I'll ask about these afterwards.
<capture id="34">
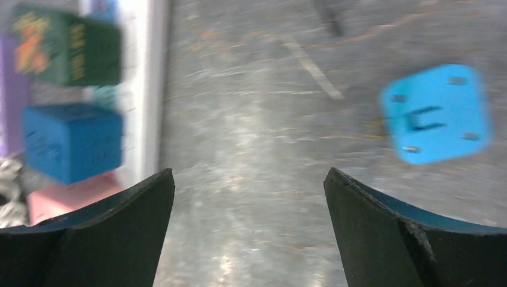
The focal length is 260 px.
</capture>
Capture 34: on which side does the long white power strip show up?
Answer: Left
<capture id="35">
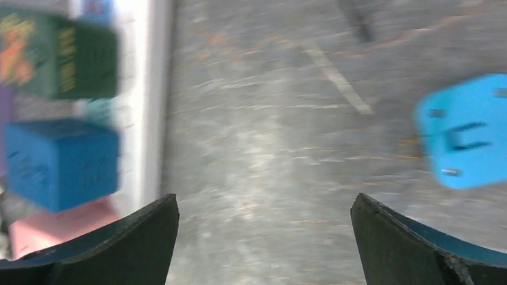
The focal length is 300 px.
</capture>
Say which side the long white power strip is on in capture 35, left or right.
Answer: Left
